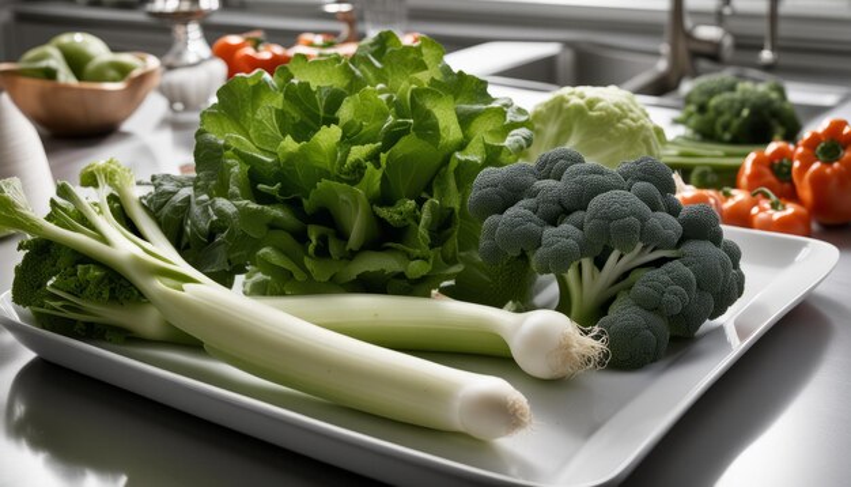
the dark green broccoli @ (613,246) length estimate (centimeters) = 20.2
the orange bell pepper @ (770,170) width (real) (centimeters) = 5.6
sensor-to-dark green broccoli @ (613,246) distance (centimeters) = 119.0
